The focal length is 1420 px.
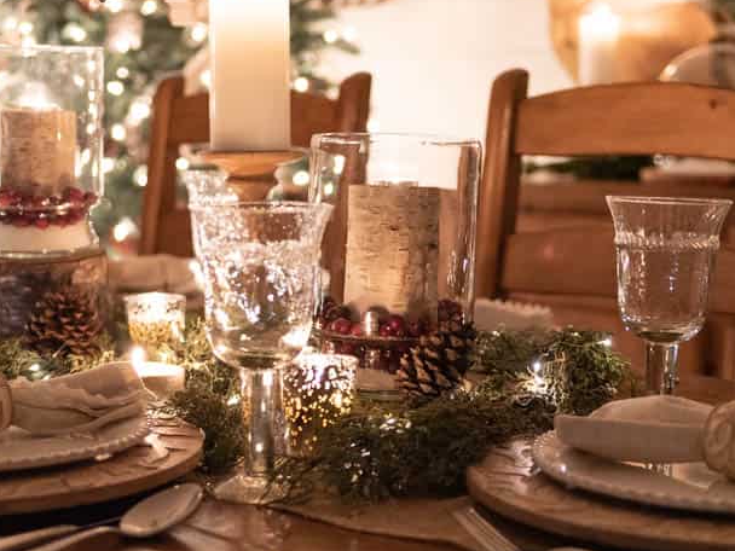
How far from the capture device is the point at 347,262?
1205 millimetres

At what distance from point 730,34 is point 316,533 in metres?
3.34

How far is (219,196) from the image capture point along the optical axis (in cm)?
122

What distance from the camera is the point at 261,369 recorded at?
0.92 meters

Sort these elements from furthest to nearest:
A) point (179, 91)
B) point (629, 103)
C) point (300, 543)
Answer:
1. point (179, 91)
2. point (629, 103)
3. point (300, 543)

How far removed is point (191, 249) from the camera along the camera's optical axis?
2206 millimetres

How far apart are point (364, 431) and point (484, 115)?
4039 mm

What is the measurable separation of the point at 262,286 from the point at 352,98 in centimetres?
113

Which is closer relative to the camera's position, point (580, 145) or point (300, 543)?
point (300, 543)

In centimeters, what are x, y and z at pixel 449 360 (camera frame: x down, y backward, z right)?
(7, -111, 6)

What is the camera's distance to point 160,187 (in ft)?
7.16

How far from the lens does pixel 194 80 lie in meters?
4.16

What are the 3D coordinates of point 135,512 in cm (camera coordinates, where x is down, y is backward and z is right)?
(14, -86, -14)

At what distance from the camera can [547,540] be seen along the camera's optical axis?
85 cm

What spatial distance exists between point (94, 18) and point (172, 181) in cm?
246

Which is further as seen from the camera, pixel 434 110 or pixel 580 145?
pixel 434 110

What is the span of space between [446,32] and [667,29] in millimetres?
1667

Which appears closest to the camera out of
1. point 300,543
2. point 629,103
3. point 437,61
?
point 300,543

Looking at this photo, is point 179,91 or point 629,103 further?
point 179,91

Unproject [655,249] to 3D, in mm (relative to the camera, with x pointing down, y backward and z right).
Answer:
(-20, -1075, 217)

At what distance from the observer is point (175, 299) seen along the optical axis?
136 cm

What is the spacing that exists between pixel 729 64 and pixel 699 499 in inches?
94.0

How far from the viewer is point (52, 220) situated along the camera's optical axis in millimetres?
1394
